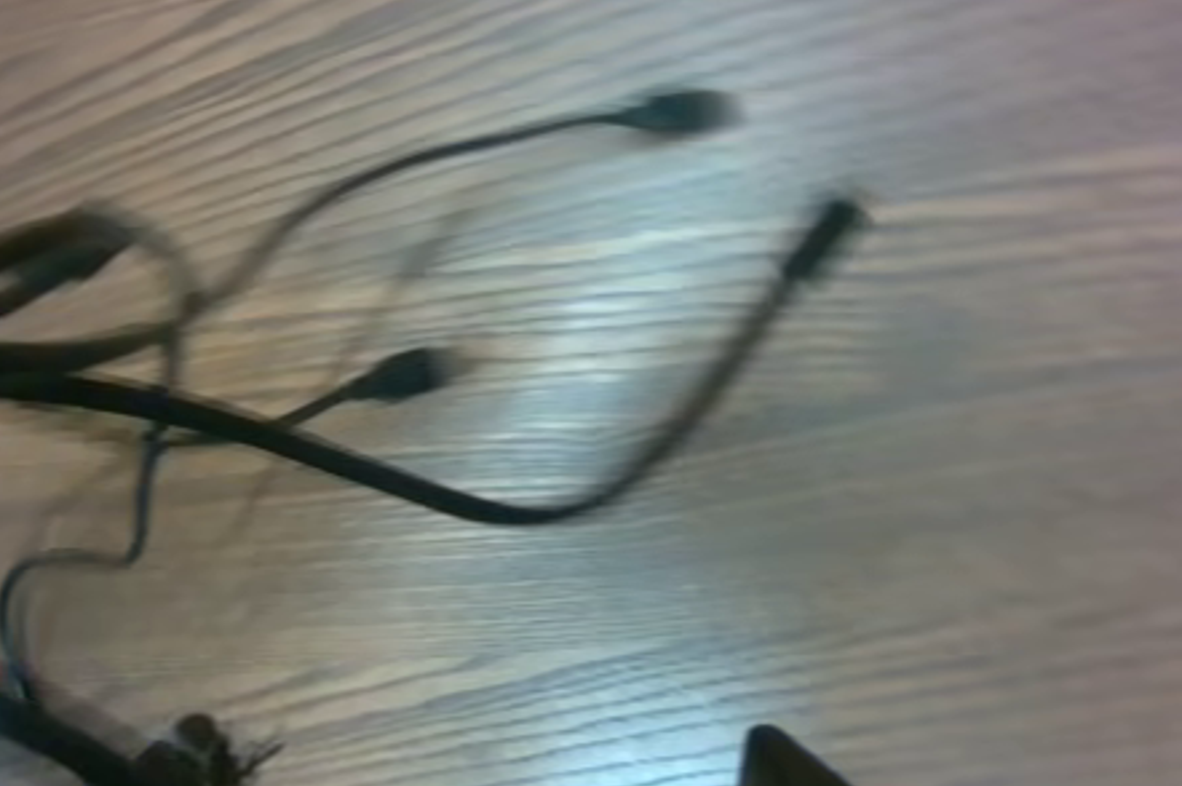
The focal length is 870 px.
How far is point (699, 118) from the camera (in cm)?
32.3
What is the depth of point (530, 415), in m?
0.351
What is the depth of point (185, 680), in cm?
39.7
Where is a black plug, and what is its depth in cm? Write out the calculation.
Location: (691, 113)
Opposite edges: (611, 121), (733, 107)
Size in the image = √((733 − 611)² + (121 − 107)²) = 123 px
True size ≈ 4.5 cm
Depth = focal length × true size / size in the image = 870 × 4.5 / 123 = 31.8 cm
